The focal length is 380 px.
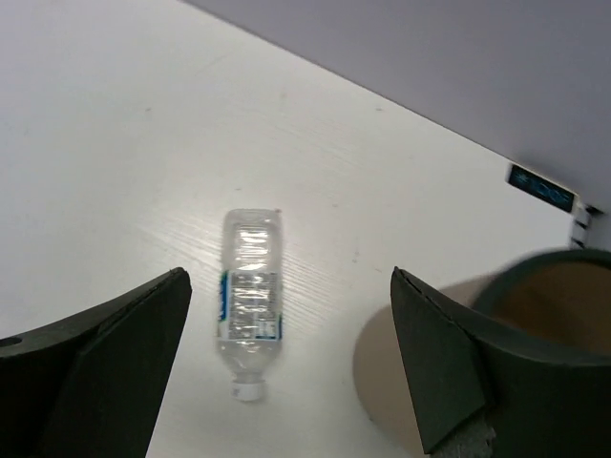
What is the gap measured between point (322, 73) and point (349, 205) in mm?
191

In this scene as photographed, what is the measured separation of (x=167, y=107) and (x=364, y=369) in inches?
15.66

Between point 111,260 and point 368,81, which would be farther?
point 368,81

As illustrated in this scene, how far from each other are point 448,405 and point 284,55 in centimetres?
51.3

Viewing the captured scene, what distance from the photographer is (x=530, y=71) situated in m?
0.393

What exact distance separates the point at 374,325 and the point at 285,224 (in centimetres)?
16.0

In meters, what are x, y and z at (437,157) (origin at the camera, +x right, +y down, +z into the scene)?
(0.181, -0.106, 0.513)

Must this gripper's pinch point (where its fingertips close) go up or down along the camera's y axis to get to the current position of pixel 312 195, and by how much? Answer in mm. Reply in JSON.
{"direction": "up", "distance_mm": 67}

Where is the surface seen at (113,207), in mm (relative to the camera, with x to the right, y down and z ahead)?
(-225, -32, 433)

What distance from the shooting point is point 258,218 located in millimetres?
456

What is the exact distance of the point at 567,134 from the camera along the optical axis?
448mm

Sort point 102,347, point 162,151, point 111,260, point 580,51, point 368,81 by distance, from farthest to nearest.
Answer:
1. point 368,81
2. point 162,151
3. point 111,260
4. point 580,51
5. point 102,347

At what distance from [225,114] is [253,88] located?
0.053 meters

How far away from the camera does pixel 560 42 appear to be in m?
0.354

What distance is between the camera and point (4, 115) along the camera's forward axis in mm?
437

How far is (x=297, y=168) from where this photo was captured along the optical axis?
47.9 cm

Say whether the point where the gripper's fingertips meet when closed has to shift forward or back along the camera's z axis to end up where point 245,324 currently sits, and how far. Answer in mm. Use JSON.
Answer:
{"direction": "forward", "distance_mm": 221}

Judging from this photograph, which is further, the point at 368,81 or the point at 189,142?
the point at 368,81

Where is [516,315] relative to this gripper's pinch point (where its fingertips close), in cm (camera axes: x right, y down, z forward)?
(18.6, 5.2, 16.7)

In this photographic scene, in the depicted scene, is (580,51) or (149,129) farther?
(149,129)

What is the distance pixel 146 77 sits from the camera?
0.473m

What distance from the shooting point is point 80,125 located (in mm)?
448

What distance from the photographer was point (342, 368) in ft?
1.422

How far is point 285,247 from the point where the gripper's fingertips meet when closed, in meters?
0.306

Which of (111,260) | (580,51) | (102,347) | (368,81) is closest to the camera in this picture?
(102,347)

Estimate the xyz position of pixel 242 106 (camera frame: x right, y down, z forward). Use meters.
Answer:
(-0.082, -0.167, 0.485)

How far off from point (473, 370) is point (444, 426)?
25 mm
